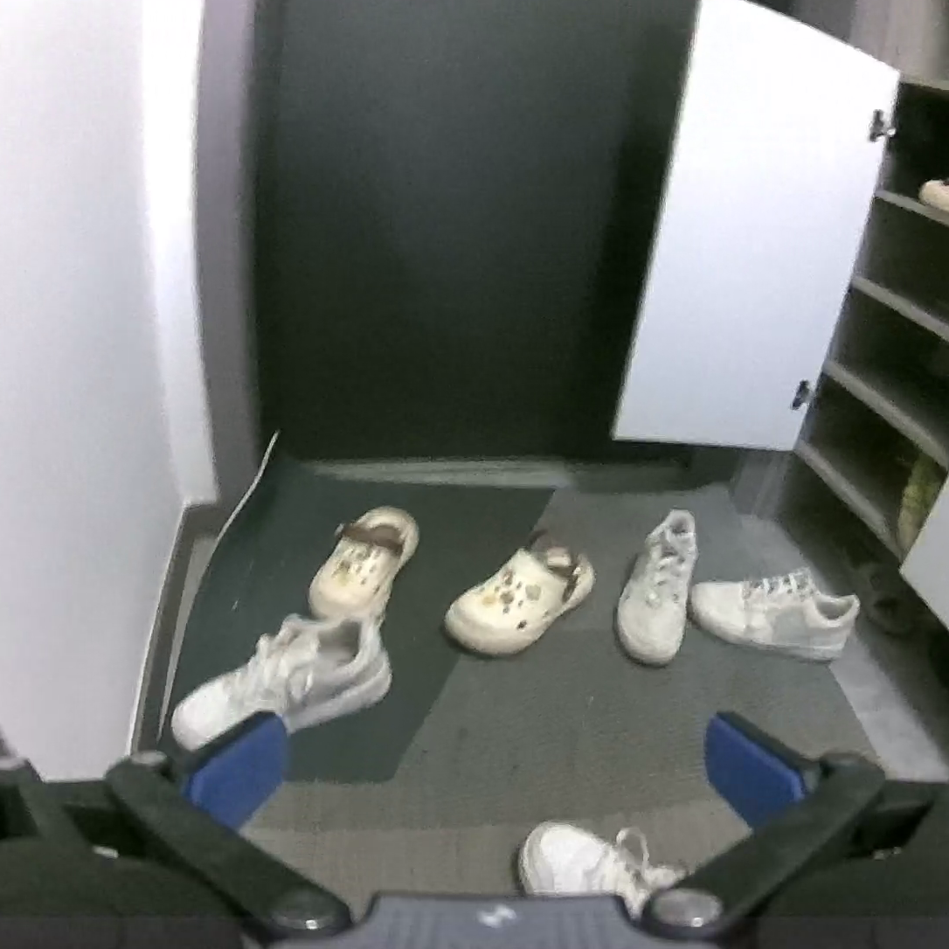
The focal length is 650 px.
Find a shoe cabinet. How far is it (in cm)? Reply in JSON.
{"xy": [909, 336], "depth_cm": 96.8}
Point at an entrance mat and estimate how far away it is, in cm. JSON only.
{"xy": [577, 721], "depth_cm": 81.9}
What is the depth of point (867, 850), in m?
0.081
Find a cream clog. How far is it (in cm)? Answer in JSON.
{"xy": [367, 568], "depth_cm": 93.0}
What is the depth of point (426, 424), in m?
1.203
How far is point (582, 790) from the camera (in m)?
0.742
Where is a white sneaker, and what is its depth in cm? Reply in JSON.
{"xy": [284, 677], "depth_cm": 72.2}
